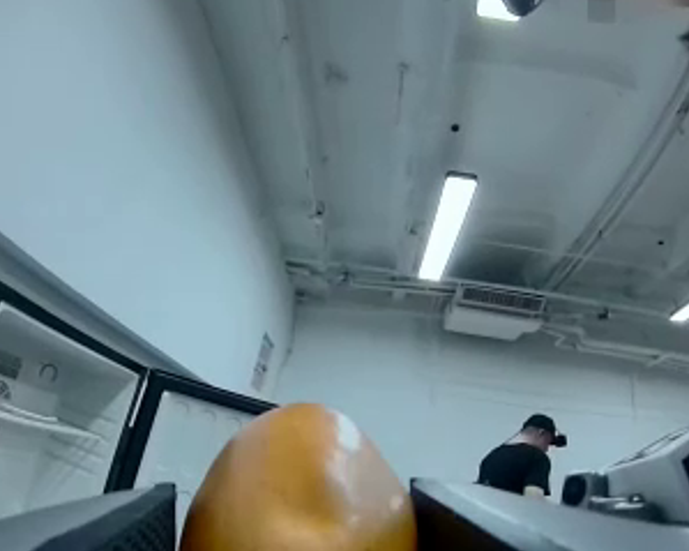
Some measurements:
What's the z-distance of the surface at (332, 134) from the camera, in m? 2.589 m
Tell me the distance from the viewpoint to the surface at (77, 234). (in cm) 109.6 cm
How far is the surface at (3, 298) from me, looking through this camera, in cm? 34.7 cm
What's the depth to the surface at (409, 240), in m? 3.335 m
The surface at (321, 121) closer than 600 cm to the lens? yes
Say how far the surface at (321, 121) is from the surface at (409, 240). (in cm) 139.8 cm
